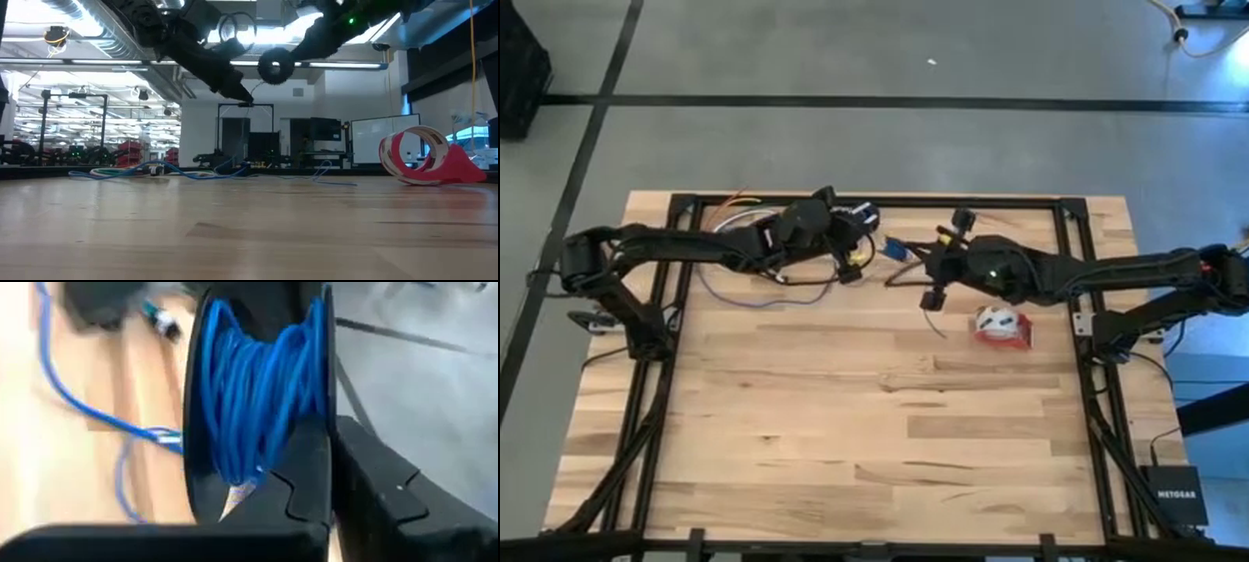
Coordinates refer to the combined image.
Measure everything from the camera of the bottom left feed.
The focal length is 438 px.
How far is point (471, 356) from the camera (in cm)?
302.8
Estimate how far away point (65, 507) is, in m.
0.294
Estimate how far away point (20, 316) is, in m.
0.374
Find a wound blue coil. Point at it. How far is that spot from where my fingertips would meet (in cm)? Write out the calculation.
Where the fingertips would meet: at (329, 436), depth ≈ 10.9 cm
Wound blue coil: at (255, 393), depth ≈ 10.9 cm
Forward = object depth − fingertip depth = 10.9 − 10.9 = 0.0 cm
Right of the fingertips ≈ -1.8 cm
Down from the fingertips ≈ -1.1 cm
Straight-line distance = √(forward² + right² + down²) = √(0.0² + (-1.8)² + (-1.1)²) = 2.1 cm
